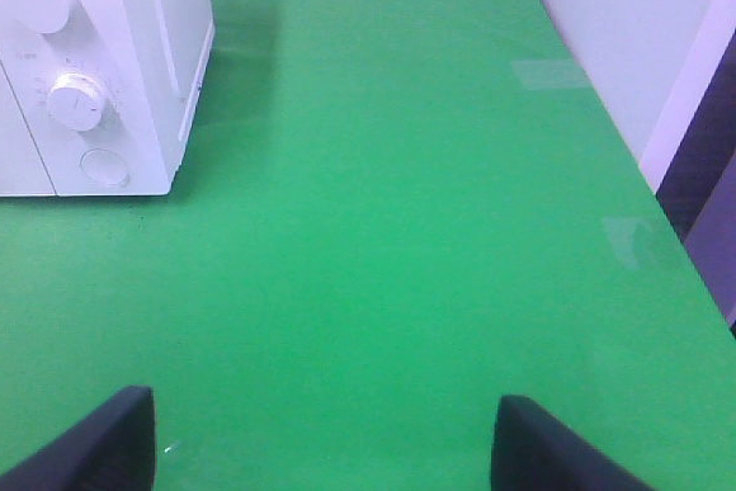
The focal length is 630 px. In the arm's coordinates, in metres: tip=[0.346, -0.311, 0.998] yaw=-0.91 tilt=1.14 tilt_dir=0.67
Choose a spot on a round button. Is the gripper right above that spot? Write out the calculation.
Round button: at (105, 166)
Where the gripper would land: below the picture
Offset right in the picture ≈ -0.169 m
Offset up in the picture ≈ 0.343 m
Picture right, in the arm's axes = (cos(yaw), sin(yaw)) = (cos(-0.91), sin(-0.91)) = (0.614, -0.790)
Picture up, in the arm's axes = (-sin(yaw), cos(yaw)) = (0.790, 0.614)
Move = offset right × picture right + offset up × picture up = -0.169 × (0.614, -0.790) + 0.343 × (0.790, 0.614) = (0.167, 0.344) m
Target = tip + move = (0.346, -0.311) + (0.167, 0.344) = (0.513, 0.033) m
Distance to move = √(0.167² + 0.344²) = 0.382 m
Lined up (within 0.02 m)? 0.382 ≥ 0.02, so no
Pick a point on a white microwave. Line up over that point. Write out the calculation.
White microwave: at (64, 90)
Where the gripper would land: below the picture
Offset right in the picture ≈ -0.175 m
Offset up in the picture ≈ 0.329 m
Picture right, in the arm's axes = (cos(yaw), sin(yaw)) = (cos(-0.91), sin(-0.91)) = (0.614, -0.790)
Picture up, in the arm's axes = (-sin(yaw), cos(yaw)) = (0.790, 0.614)
Move = offset right × picture right + offset up × picture up = -0.175 × (0.614, -0.790) + 0.329 × (0.790, 0.614) = (0.152, 0.340) m
Target = tip + move = (0.346, -0.311) + (0.152, 0.340) = (0.498, 0.029) m
Distance to move = √(0.152² + 0.340²) = 0.372 m
Already lined up (within 0.02 m)? 0.372 ≥ 0.02, so no
